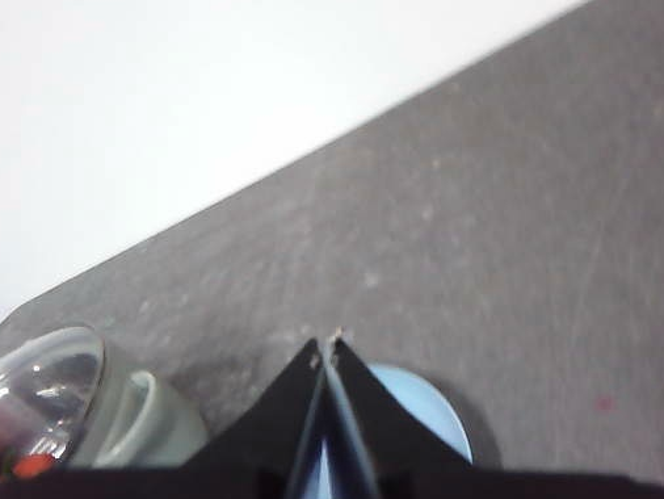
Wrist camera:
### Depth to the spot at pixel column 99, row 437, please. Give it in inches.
Looks like 14.3 inches.

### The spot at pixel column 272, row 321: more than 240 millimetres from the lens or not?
yes

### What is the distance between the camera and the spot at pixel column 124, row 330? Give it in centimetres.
75.2 centimetres.

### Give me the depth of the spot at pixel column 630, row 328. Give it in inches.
It's 14.3 inches away.

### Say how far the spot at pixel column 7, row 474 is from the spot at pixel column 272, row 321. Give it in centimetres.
Looks like 25.5 centimetres.

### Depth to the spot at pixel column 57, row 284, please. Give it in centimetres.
Its depth is about 101.7 centimetres.

